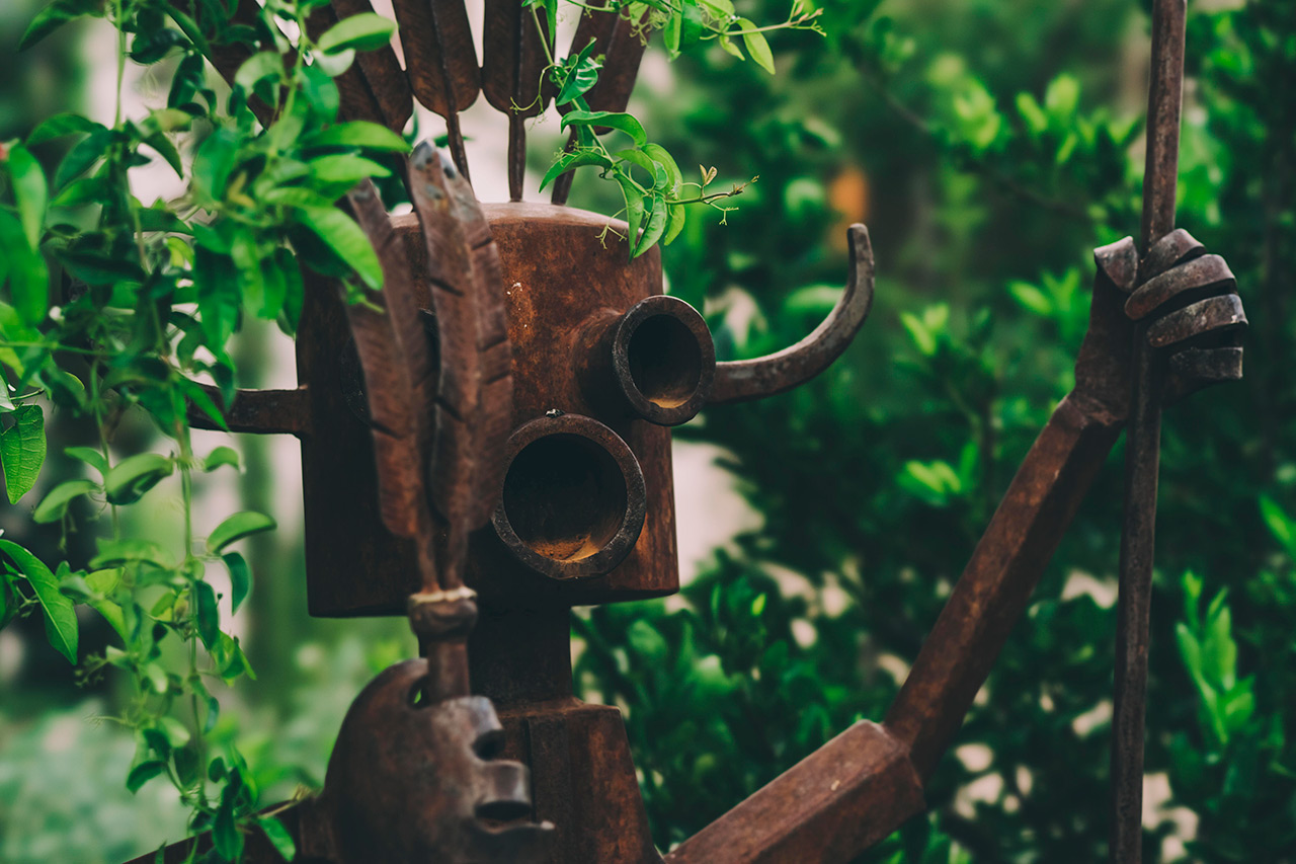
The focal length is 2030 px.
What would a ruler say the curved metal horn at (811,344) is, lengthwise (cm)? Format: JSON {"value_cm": 9.6}
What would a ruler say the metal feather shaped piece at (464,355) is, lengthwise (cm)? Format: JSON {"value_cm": 16.0}
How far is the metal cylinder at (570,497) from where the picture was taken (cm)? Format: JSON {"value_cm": 88.0}
